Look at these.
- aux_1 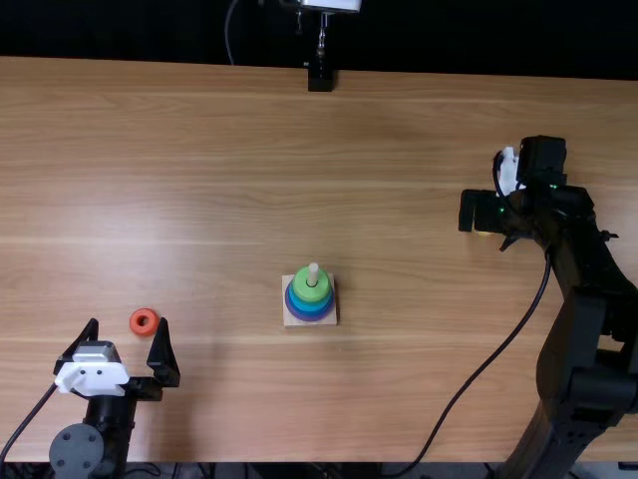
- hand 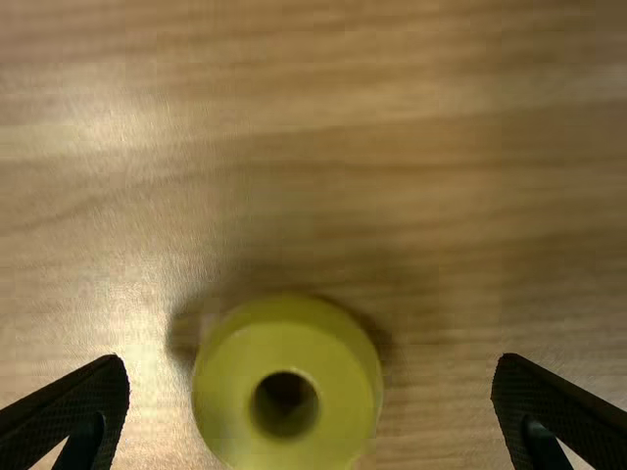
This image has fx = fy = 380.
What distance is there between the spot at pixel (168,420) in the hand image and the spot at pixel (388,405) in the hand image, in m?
0.06
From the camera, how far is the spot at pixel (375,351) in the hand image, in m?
0.11
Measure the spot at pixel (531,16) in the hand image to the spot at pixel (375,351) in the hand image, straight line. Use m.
0.10
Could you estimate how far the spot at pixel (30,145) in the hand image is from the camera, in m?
0.11
